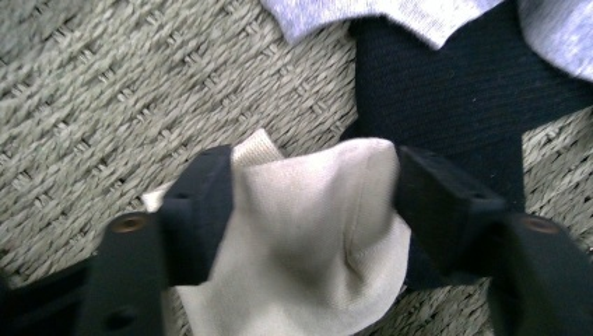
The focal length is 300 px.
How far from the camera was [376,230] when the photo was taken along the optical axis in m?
0.093

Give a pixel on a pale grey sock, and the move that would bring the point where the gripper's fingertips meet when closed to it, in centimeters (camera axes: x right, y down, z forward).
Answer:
(395, 16), offset (2.3, -5.2, -1.2)

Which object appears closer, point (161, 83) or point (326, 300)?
point (326, 300)

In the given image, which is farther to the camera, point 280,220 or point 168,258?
point 280,220

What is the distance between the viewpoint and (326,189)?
3.99 inches

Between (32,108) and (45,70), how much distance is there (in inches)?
0.59

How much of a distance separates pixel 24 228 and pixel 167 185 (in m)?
0.058

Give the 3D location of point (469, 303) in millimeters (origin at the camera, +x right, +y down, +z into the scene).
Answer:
(79, 62, 138)

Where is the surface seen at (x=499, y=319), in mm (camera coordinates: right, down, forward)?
(42, 32, 63)

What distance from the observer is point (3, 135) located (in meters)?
0.114

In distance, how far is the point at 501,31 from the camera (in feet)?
0.377

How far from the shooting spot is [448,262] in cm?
7.2

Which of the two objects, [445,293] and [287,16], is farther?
[445,293]

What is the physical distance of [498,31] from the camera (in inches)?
4.51

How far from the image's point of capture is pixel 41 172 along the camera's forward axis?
0.117 m

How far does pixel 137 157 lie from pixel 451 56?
125mm

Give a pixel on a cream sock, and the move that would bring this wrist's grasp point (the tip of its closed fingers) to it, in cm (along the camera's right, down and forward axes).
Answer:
(308, 252), offset (-0.6, 2.5, -1.6)

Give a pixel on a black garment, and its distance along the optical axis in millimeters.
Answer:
[453, 91], 112 millimeters

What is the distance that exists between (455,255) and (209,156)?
0.237 ft

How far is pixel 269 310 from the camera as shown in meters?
0.116

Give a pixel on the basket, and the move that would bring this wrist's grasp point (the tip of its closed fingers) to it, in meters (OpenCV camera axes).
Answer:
(105, 91), offset (-0.084, -0.032, 0.005)
